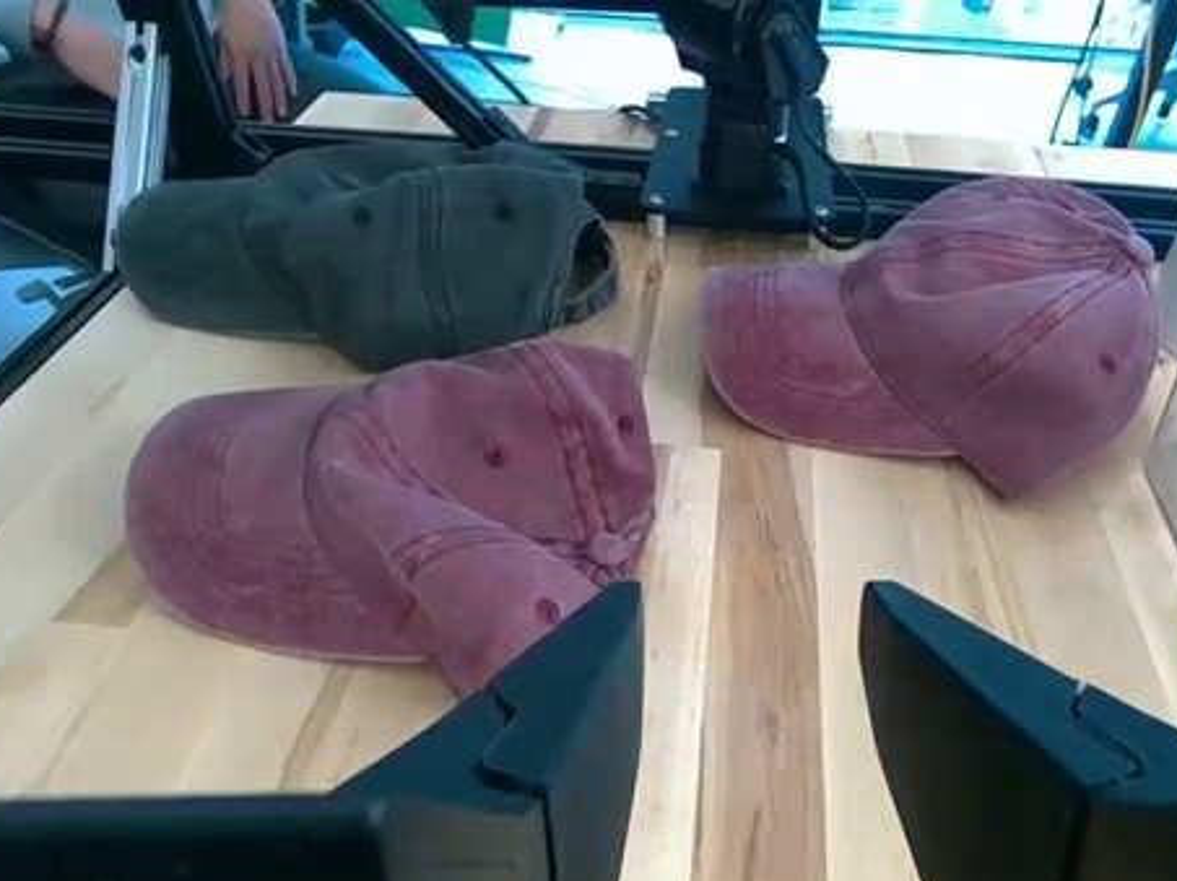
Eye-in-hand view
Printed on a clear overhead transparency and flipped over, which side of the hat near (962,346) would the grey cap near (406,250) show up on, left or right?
Right
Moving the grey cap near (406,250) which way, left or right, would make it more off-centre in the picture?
Left
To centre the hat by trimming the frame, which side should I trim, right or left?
Left
